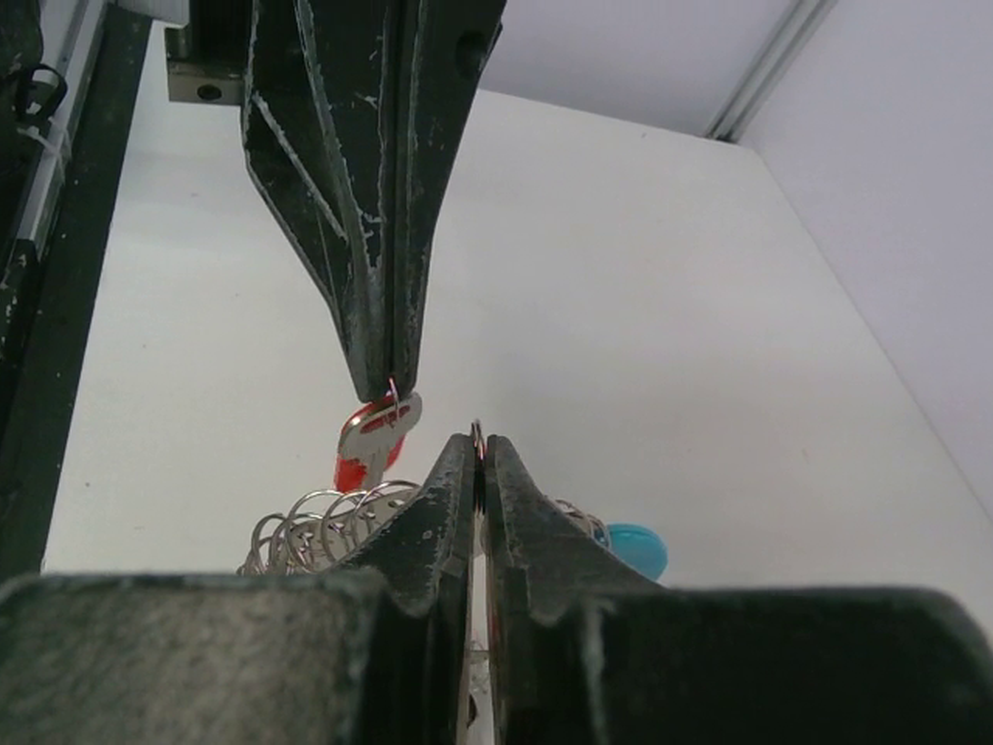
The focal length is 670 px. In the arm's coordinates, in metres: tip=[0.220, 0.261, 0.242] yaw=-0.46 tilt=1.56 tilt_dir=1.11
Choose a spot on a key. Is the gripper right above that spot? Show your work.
Key: at (376, 433)
Spot straight below the gripper: (339, 693)
Offset right in the image ≈ -0.021 m, ignoring height (the point only appears right of the landing spot because of the viewpoint)
Offset up in the image ≈ 0.014 m
Image right, in the arm's axes = (cos(yaw), sin(yaw)) = (cos(-0.46), sin(-0.46)) = (0.896, -0.444)
Image up, in the arm's axes = (-sin(yaw), cos(yaw)) = (0.444, 0.896)
Move = offset right · image right + offset up · image up = -0.021 · (0.896, -0.444) + 0.014 · (0.444, 0.896) = (-0.013, 0.022) m
New position = tip + move = (0.220, 0.261) + (-0.013, 0.022) = (0.207, 0.283) m
Distance to move = √((-0.013)² + 0.022²) = 0.026 m
Lined up (within 0.02 m)? 0.026 ≥ 0.02, so no
